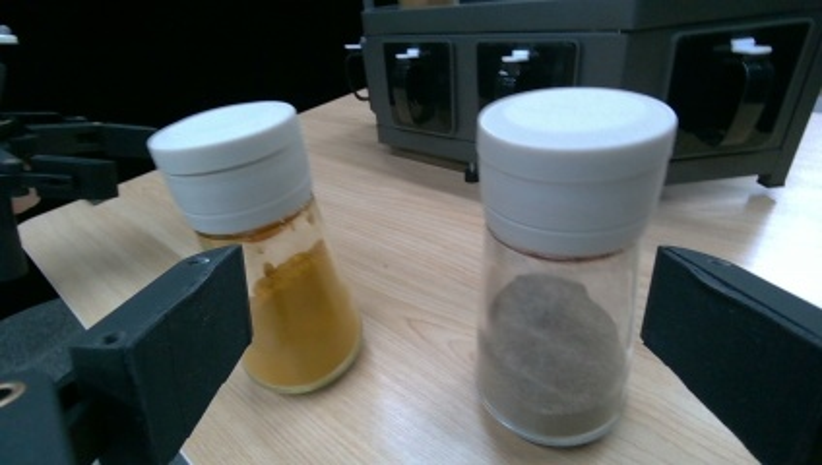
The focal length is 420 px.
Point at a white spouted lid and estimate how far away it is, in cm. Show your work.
Pixel: (574, 142)
Endpoints: (479, 171), (665, 171)
Span in the image = 665 - 479 = 186 px
Real span ≈ 5.5 cm
Distance from the camera = focal length · real span / span in the image = 420 · 5.5 / 186 = 12.4 cm
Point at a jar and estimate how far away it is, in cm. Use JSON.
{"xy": [229, 157], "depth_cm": 15.7}
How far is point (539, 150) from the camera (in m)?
0.12
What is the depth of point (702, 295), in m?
0.08
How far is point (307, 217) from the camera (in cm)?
19.2
